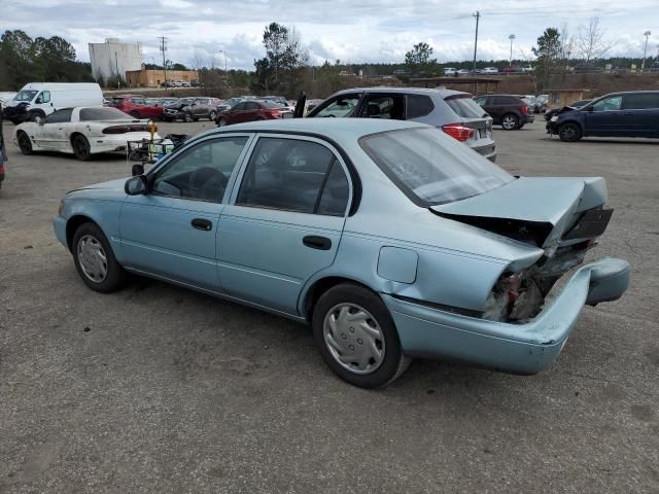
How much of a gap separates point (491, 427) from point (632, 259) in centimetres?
357

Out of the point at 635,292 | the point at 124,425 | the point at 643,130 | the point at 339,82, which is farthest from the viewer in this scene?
the point at 339,82

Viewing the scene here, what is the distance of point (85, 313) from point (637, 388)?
3983 millimetres

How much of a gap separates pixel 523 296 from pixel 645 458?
3.11ft

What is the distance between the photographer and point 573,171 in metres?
12.1

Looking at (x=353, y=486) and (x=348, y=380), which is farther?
(x=348, y=380)

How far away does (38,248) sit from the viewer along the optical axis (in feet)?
20.6

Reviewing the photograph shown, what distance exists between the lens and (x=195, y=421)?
2.98 metres

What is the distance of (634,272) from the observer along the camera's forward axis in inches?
204

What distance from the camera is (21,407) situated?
3.13 m

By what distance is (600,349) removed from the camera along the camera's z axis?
145 inches

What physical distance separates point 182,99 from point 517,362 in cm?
3811

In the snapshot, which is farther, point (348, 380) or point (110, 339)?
point (110, 339)

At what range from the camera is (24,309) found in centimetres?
452

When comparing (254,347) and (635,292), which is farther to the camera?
(635,292)

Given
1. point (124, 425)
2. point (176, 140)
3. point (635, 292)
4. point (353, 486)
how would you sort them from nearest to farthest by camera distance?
point (353, 486) < point (124, 425) < point (635, 292) < point (176, 140)

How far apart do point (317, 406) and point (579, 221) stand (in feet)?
6.83

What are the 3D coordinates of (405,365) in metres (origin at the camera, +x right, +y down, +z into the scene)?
(0.43, 0.67, 3.08)

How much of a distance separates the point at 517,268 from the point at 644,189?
8475 millimetres

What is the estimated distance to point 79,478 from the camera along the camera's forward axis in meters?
2.56

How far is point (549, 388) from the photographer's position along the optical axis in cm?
323

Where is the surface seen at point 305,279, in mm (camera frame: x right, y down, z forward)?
(-145, 195, 3275)

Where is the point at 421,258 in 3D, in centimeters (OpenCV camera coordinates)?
(47, 6, 277)
